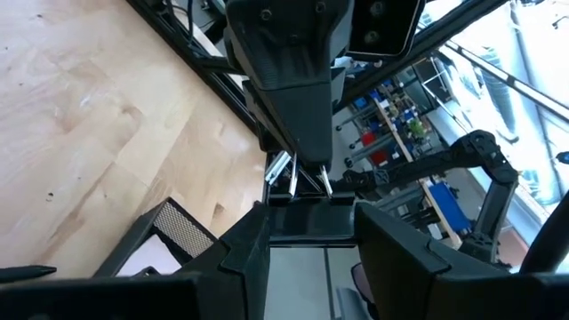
Query: Depth estimate for pixel x=504, y=76, please. Give it in metres. Answer in JSON.
Result: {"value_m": 3.33}
Query: What's the distance to pixel x=541, y=190 from the camera position in metres? Answer in JSON.
Result: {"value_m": 4.16}
Query: Tell me the distance from the viewpoint to pixel x=132, y=248. Give it in metres. Answer in JSON.
Result: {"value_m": 0.26}
Query: How far is pixel x=144, y=15 away from pixel x=504, y=76 in metres? Answer in JSON.
Result: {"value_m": 4.06}
